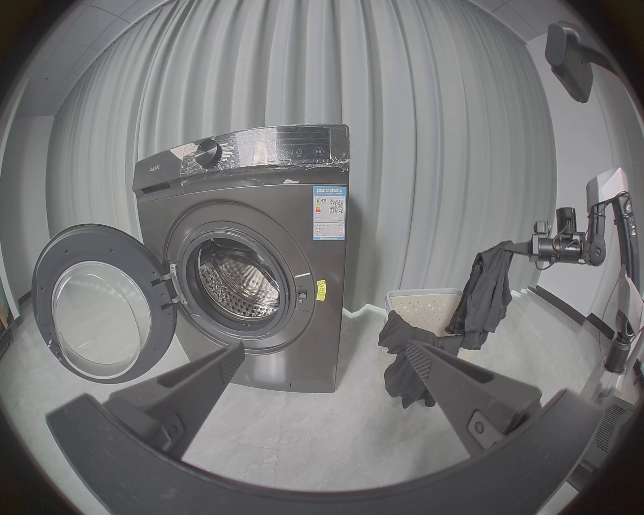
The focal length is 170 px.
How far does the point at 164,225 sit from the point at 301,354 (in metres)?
0.54

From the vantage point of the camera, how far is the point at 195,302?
1.489 ft

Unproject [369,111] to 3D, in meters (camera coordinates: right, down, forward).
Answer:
(0.242, -0.725, 0.692)

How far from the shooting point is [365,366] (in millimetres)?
708

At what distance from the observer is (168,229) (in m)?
0.38

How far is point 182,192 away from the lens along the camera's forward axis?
1.111 ft

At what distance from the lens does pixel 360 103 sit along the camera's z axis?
69.4 centimetres

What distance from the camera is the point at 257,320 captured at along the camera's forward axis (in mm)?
542

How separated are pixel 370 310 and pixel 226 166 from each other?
1.11 metres

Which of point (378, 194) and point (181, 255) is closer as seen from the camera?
point (181, 255)

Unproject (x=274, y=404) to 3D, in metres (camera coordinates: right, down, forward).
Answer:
(-0.177, 0.563, 0.529)

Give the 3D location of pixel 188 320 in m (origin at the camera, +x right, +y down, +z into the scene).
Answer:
(-0.444, 0.212, 0.477)

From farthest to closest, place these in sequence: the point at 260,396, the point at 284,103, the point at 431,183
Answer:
the point at 431,183
the point at 284,103
the point at 260,396

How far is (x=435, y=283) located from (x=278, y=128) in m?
1.23

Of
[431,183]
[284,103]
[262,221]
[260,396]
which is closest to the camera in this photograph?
[262,221]

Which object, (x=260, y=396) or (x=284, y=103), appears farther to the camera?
(x=284, y=103)

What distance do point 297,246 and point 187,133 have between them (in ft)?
3.38

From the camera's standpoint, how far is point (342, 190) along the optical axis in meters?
0.34

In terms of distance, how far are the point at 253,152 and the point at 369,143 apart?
0.68 m

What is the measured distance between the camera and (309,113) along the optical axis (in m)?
0.74

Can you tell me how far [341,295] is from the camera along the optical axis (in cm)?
42.0

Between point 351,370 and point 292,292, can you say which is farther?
point 351,370

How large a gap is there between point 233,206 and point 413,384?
26.67 inches
